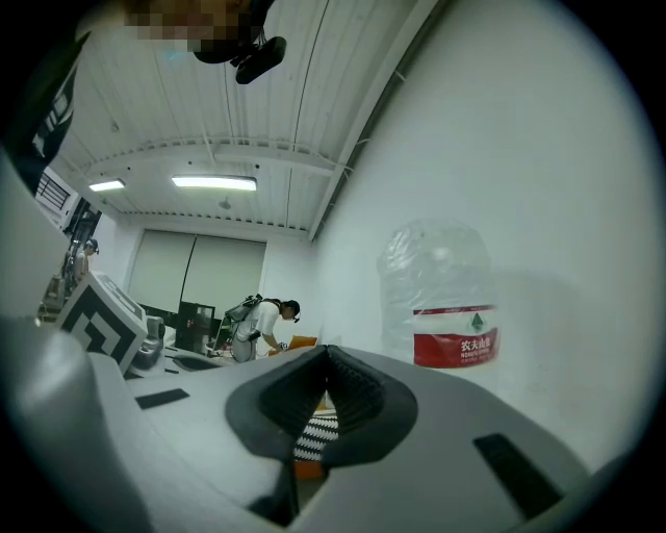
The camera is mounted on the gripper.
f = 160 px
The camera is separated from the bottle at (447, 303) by 0.22 meters.
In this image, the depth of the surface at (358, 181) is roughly 1.44 meters.
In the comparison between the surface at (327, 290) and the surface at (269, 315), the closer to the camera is the surface at (269, 315).
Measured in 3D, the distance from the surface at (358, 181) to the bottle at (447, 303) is 1.53 meters.
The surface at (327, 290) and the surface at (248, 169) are 1.96 meters apart.
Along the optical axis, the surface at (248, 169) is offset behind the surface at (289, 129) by 0.46 meters.
